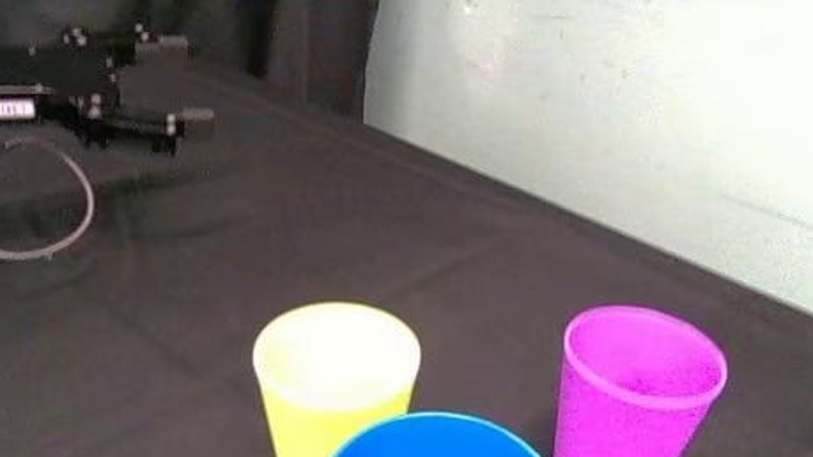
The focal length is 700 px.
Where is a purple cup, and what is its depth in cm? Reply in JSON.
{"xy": [642, 371], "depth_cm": 31.4}
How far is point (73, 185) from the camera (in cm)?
56.6
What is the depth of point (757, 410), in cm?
38.2
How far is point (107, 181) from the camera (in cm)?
57.7
